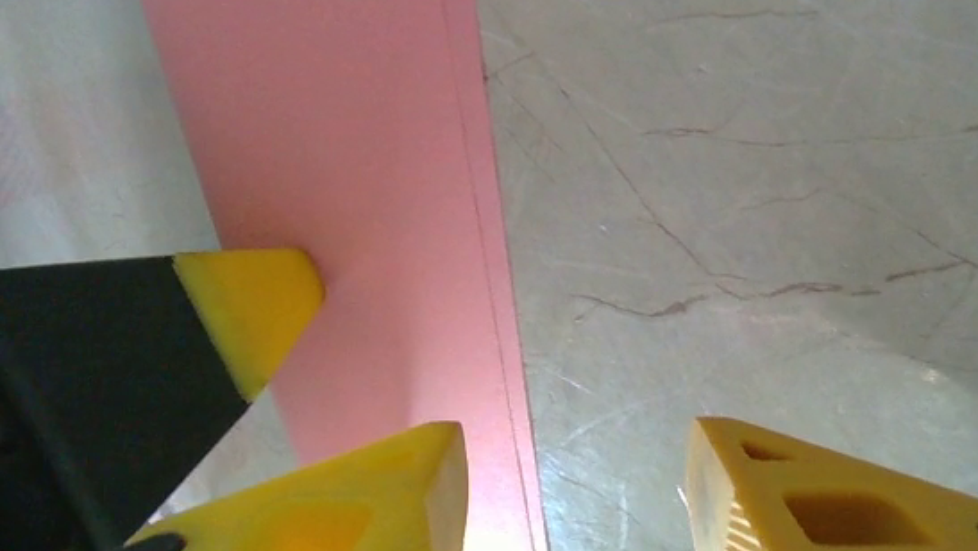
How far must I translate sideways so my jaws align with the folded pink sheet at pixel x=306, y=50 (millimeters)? 61 mm to the left.
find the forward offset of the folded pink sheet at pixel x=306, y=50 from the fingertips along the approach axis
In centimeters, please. 8.9 cm.
